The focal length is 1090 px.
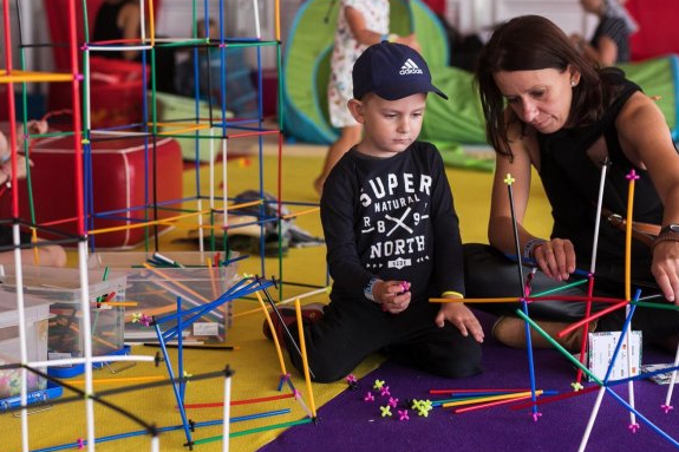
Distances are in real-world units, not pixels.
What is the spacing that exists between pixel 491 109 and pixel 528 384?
1.97ft

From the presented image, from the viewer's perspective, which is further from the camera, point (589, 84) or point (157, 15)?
point (157, 15)

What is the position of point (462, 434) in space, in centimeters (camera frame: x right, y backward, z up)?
(21, -190, -36)

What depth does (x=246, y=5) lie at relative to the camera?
786 cm

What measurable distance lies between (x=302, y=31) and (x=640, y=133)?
3966 millimetres

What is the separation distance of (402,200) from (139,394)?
2.17 ft

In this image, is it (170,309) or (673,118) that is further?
(673,118)

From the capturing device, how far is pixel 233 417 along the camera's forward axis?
197cm

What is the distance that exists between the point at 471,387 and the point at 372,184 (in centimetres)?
46

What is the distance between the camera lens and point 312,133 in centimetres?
595

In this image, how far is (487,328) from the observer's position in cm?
255

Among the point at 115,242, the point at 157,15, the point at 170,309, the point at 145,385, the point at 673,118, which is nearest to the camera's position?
the point at 145,385

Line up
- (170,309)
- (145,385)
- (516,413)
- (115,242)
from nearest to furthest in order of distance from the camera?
(145,385)
(516,413)
(170,309)
(115,242)

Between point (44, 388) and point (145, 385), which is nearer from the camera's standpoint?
point (145, 385)

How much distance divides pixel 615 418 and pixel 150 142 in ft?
6.72

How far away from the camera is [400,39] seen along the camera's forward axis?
3.98 metres

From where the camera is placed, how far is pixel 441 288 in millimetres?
2269

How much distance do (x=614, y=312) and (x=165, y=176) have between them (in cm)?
170

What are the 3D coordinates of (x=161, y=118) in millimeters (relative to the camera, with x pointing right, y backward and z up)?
(-914, -5566, 551)

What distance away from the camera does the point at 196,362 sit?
2.32m

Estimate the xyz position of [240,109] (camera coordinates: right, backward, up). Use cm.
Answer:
(-61, -671, 72)

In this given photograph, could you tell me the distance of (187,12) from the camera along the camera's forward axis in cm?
832

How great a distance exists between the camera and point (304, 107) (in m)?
5.96
